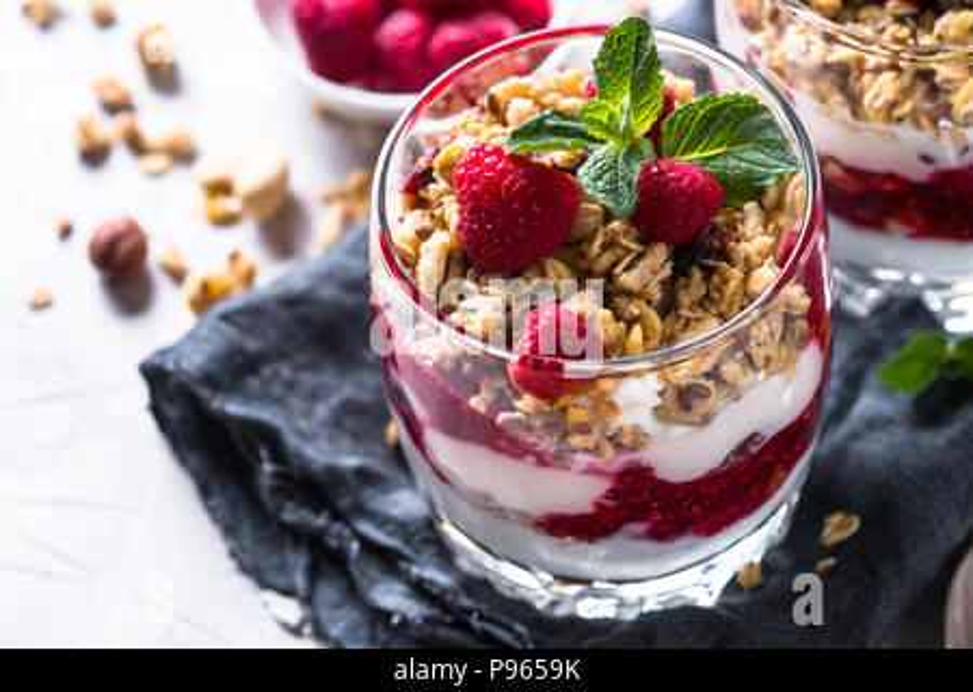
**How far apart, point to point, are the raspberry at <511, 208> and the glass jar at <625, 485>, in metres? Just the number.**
0.051

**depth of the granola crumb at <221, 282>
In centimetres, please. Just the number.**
46.0

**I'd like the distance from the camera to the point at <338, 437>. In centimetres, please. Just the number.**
42.9

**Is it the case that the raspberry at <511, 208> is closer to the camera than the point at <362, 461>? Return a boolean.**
true

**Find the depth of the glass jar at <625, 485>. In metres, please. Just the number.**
0.336

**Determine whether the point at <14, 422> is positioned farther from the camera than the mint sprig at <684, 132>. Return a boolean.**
true

